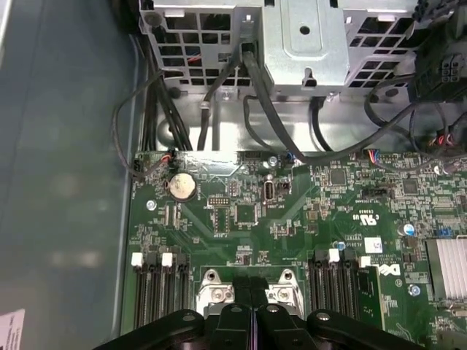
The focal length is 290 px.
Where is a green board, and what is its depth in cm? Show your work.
Location: (347, 200)
Endpoints: (128, 239), (426, 253)
Span in pixels = sqrt((426 - 128)**2 + (253 - 239)**2) = 298 px
Actual span ~ 22.7 cm
Depth = focal length * actual span / span in pixels = 290 * 22.7 / 298 = 22.1 cm
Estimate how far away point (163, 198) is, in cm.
22.5
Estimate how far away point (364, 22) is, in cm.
18.5
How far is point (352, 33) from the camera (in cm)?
19.4
